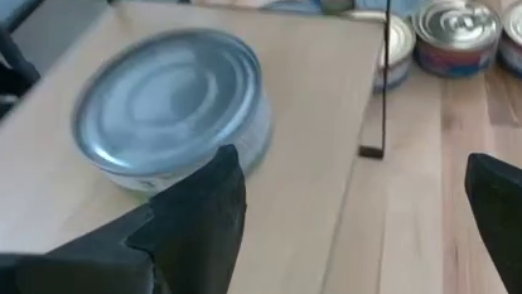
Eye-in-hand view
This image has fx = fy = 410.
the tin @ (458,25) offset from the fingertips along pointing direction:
0.30m
